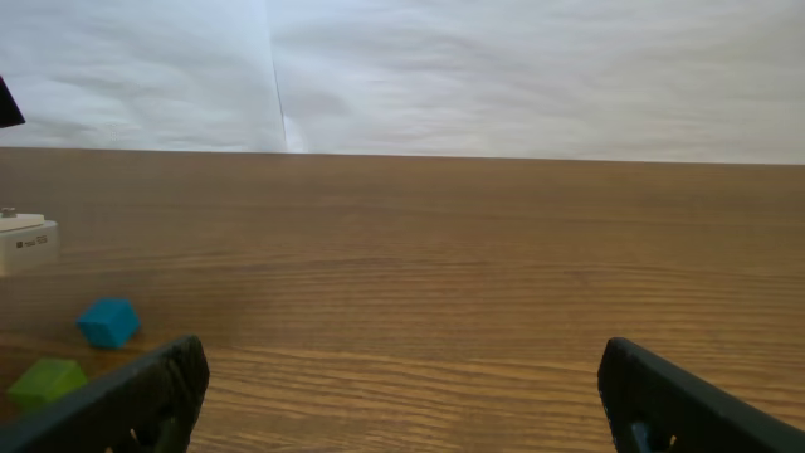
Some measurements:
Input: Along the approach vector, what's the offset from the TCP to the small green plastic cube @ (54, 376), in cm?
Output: 11.0
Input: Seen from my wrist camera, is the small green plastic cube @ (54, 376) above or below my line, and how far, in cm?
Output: down: 13.4
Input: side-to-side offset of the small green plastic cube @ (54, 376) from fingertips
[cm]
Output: left: 22.6
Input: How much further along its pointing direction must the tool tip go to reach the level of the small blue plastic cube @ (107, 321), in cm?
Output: 16.4
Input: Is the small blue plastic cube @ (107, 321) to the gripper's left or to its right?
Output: left
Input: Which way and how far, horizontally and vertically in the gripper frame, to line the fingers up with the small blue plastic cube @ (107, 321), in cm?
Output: left: 22.7 / down: 13.4
